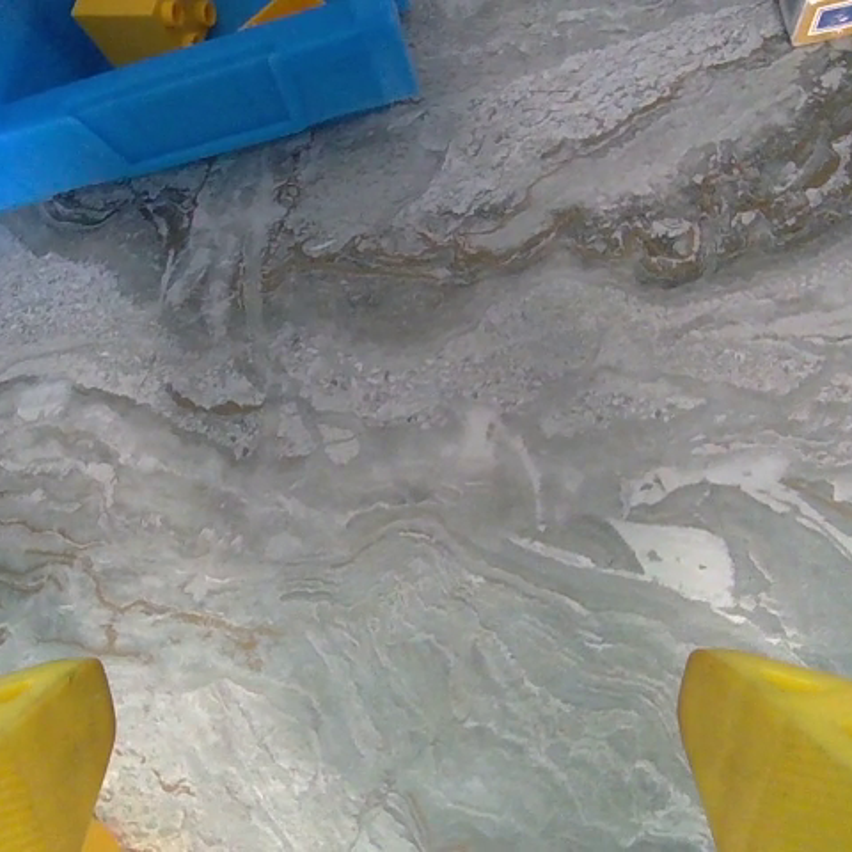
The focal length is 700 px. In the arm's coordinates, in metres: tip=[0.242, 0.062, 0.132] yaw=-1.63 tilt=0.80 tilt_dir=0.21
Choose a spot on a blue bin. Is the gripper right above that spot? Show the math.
Blue bin: at (25, 116)
Going straight down, the gripper lands at: (502, 671)
Offset right in the image: about -0.141 m
Offset up in the image: about 0.180 m
Image right, in the arm's axes = (cos(yaw), sin(yaw)) = (cos(-1.63), sin(-1.63)) = (-0.059, -0.998)
Image up, in the arm's axes = (-sin(yaw), cos(yaw)) = (0.998, -0.059)
Move = offset right * image right + offset up * image up = -0.141 * (-0.059, -0.998) + 0.180 * (0.998, -0.059) = (0.188, 0.130) m
Target = tip + move = (0.242, 0.062) + (0.188, 0.130) = (0.430, 0.192) m
Length of the move = sqrt(0.188^2 + 0.130^2) = 0.229 m
Lined up (within 0.02 m)? 0.229 >= 0.02, so no
